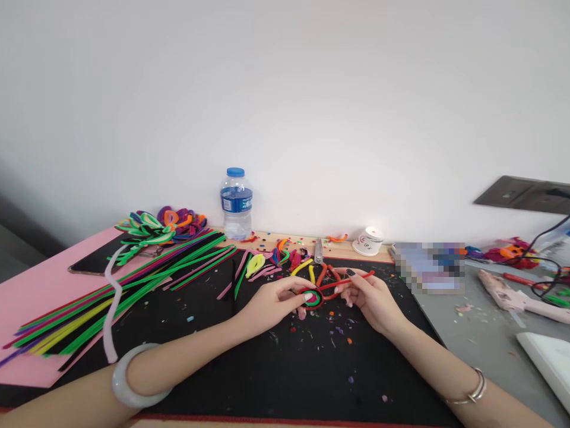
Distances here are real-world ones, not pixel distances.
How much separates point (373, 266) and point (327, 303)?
6.52 inches

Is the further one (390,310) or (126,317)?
(126,317)

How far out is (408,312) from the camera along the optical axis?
1.062 ft

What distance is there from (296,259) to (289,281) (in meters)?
0.117

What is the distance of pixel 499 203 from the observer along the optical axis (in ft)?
1.202

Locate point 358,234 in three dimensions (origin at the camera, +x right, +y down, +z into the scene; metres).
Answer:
(0.198, 0.073, 0.488)

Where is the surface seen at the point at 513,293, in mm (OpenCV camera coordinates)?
(454, 212, 333)

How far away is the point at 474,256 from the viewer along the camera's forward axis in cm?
44.3

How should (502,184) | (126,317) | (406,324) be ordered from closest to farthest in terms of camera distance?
(406,324), (126,317), (502,184)

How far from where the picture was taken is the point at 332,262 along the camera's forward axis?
0.427m

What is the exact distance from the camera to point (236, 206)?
1.267 ft

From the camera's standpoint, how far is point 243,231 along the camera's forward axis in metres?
0.470

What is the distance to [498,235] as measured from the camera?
0.463 meters

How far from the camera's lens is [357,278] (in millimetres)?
296

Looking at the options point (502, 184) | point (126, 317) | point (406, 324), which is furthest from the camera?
point (502, 184)

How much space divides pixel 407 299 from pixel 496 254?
1.048ft

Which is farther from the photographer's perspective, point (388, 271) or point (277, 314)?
point (388, 271)

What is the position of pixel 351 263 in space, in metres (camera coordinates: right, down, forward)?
(0.158, 0.156, 0.426)

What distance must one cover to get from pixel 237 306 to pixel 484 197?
562mm

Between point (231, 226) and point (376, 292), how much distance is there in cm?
34.7

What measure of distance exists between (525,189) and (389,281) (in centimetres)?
36.9

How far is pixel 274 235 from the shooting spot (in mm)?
501
